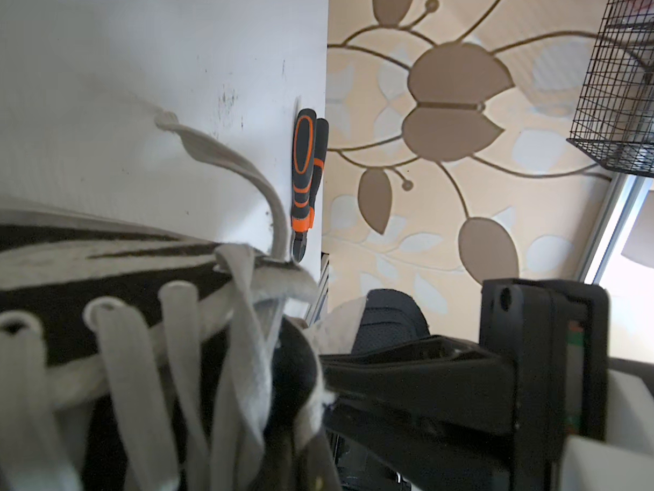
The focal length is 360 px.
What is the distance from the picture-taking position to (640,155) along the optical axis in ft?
1.535

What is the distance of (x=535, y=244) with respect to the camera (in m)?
0.582

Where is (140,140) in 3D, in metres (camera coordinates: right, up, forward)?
(-0.079, 0.041, 0.146)

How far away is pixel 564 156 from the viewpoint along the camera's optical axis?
20.45 inches

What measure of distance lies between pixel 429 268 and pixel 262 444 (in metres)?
0.598

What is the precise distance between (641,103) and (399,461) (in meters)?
0.537

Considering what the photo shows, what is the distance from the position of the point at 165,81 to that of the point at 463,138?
46.9cm

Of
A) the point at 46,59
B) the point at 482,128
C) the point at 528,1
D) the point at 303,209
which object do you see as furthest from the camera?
the point at 482,128

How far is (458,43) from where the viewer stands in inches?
19.09

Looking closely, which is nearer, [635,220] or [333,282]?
[635,220]

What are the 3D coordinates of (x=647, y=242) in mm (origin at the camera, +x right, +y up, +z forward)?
(441, 5, 538)

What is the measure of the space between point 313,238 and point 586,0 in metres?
0.417

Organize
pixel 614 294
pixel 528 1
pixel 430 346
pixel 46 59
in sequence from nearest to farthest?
pixel 46 59 → pixel 430 346 → pixel 528 1 → pixel 614 294

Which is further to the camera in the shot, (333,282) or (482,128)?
(333,282)

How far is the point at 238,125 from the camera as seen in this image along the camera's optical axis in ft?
0.772

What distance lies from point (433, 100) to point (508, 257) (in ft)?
0.864

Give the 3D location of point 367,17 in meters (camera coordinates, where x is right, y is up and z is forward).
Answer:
(0.052, 0.288, 0.489)

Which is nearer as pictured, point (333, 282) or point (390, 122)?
point (390, 122)

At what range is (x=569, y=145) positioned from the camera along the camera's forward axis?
20.16 inches

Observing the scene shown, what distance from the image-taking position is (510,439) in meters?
0.139

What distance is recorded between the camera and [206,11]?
0.181 m

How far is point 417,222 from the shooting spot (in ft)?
1.992

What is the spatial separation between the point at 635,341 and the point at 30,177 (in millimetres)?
773
